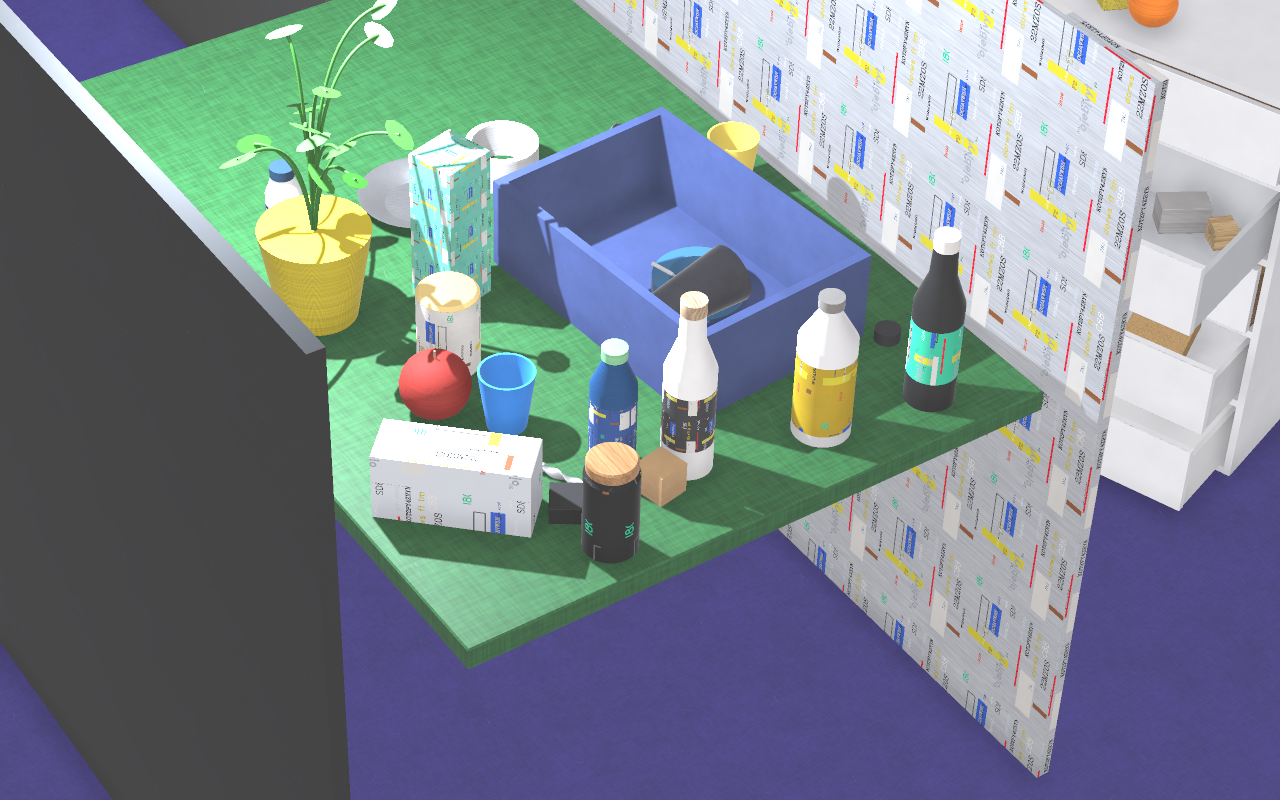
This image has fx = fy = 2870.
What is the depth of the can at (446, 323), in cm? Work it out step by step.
Real span: about 7.2 cm
Opposite edges: (416, 323), (480, 323)
Apparent span = 480 - 416 = 64 px
Depth = focal length * real span / apparent span = 2870 * 7.2 / 64 = 322.9 cm
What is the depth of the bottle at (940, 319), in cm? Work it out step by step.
Real span: about 5.9 cm
Opposite edges: (911, 316), (963, 322)
Apparent span = sqrt((963 - 911)^2 + (322 - 316)^2) = 52 px
Depth = focal length * real span / apparent span = 2870 * 5.9 / 52 = 325.6 cm
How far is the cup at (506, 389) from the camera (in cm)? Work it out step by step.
Real span: about 9.1 cm
Opposite edges: (506, 353), (506, 433)
Apparent span = 433 - 353 = 80 px
Depth = focal length * real span / apparent span = 2870 * 9.1 / 80 = 326.5 cm
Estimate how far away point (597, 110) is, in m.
3.731
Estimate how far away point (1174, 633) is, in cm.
401.5
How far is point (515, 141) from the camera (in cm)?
362.9
